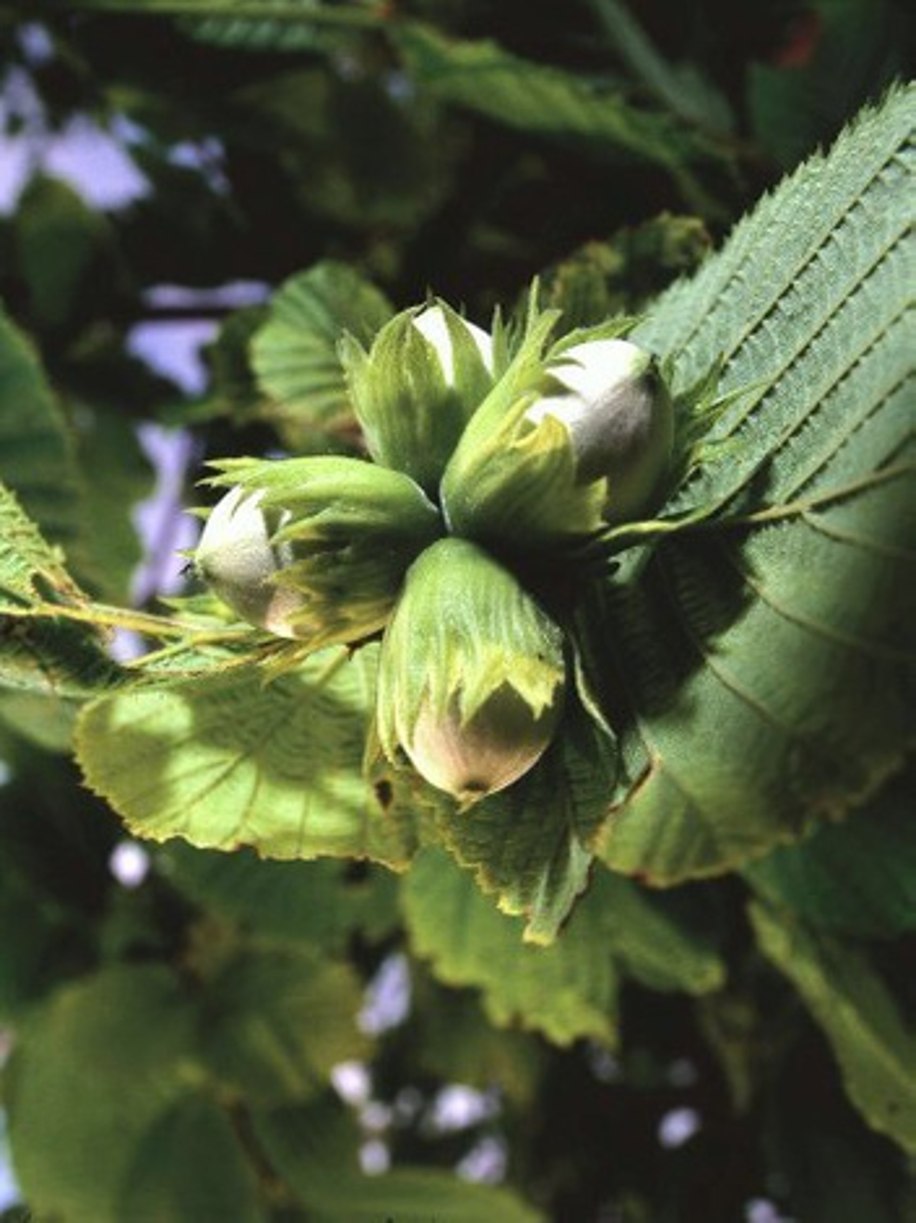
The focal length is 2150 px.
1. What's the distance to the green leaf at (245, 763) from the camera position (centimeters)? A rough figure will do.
25 centimetres
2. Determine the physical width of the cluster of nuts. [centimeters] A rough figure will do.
4 centimetres
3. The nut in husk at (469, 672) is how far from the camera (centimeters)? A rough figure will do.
20 centimetres
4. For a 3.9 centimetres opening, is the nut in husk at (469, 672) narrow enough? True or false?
true
